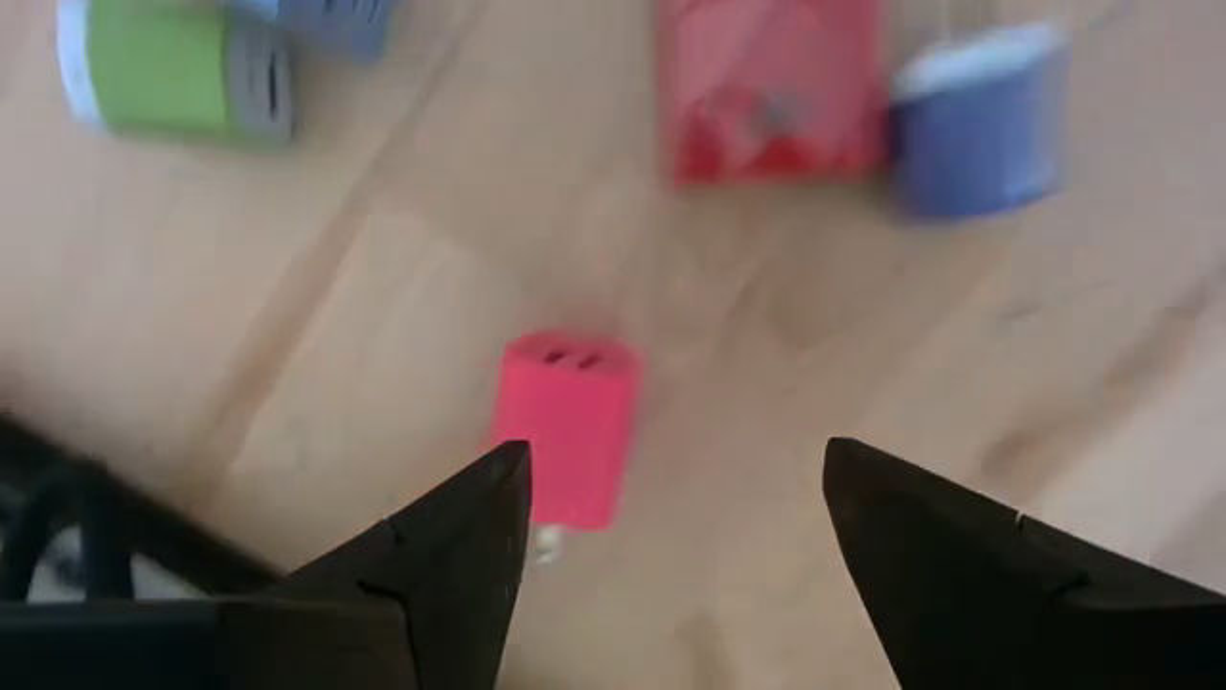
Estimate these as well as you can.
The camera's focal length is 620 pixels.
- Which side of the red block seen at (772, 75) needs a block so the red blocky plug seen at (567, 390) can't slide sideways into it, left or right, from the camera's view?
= left
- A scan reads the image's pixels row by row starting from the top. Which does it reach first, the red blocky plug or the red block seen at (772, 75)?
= the red block
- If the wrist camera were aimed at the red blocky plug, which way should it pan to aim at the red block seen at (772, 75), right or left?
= right
